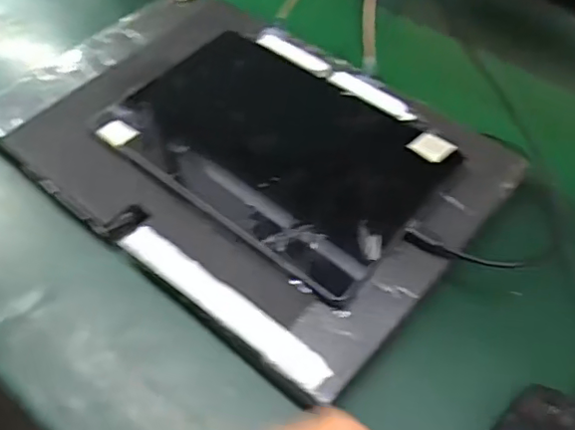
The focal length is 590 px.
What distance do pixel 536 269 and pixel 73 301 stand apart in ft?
1.107

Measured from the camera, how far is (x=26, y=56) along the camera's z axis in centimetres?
60.1

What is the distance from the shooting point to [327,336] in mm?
377

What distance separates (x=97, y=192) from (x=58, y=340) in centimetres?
11.3

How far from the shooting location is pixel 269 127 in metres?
0.477

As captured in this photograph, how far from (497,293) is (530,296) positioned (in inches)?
0.89

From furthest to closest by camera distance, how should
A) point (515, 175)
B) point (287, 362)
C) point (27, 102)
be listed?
point (27, 102), point (515, 175), point (287, 362)

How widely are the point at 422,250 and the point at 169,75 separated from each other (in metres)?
0.268

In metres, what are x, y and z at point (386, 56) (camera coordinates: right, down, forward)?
(0.119, -0.192, 0.714)

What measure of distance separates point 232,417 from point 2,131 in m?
0.313

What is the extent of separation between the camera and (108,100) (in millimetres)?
494

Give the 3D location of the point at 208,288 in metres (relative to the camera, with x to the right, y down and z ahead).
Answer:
(-0.053, 0.050, 0.399)

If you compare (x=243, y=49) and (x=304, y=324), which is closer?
(x=304, y=324)

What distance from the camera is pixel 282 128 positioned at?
475 millimetres

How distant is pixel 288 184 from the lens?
0.435 meters

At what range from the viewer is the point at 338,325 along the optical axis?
38.1 centimetres

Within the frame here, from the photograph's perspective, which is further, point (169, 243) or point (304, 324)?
point (169, 243)

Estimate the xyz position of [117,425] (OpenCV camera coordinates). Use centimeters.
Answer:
(-10.4, 12.8, 36.0)

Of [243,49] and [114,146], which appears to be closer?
[114,146]

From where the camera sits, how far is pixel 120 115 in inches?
18.83

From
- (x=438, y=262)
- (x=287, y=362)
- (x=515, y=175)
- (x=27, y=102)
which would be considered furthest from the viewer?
(x=27, y=102)

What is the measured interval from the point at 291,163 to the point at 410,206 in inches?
3.72

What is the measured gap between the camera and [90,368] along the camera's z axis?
386 mm
